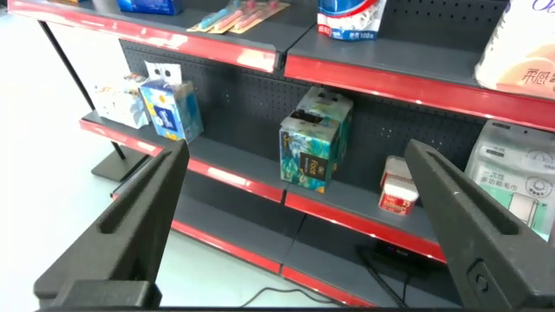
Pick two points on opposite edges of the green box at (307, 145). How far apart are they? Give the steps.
Physical size ≈ 20.3 cm
Opposite edges: (294, 184), (317, 116)
Apparent size = √((317 − 294)² + (184 − 116)²) = 72 px
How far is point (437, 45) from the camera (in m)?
0.533
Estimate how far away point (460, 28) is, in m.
0.592
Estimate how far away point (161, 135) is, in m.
0.962
